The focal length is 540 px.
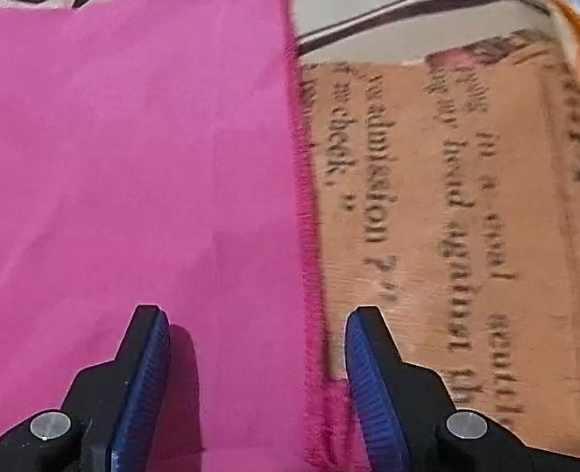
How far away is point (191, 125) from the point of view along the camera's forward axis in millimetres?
166

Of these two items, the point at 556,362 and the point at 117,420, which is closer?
the point at 117,420

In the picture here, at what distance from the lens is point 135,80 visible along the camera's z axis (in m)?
0.183

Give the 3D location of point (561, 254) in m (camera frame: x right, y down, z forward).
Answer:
(0.077, 0.007, 0.140)

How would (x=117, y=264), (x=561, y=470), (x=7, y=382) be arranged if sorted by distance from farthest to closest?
(x=117, y=264) → (x=7, y=382) → (x=561, y=470)

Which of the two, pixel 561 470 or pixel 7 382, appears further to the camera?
pixel 7 382

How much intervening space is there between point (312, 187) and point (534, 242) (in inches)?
2.57

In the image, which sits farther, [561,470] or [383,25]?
[383,25]

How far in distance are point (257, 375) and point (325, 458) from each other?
0.024 meters

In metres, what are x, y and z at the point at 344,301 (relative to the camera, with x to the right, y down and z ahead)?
(0.014, 0.016, 0.133)

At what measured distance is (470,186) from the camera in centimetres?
14.8

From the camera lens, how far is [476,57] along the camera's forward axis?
17.8 centimetres

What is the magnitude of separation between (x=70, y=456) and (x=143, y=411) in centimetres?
1.9

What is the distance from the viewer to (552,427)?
0.384ft

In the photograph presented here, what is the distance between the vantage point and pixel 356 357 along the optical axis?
0.109m

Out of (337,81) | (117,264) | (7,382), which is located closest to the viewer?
(7,382)

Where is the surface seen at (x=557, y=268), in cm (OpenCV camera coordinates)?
(7.5, 1.0, 13.8)

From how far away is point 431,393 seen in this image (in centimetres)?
9.0

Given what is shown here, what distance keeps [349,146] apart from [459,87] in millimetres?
47

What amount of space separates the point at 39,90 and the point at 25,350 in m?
0.109

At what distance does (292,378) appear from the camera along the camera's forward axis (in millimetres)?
116

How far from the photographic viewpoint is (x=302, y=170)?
0.493ft

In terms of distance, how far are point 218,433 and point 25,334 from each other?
53 mm
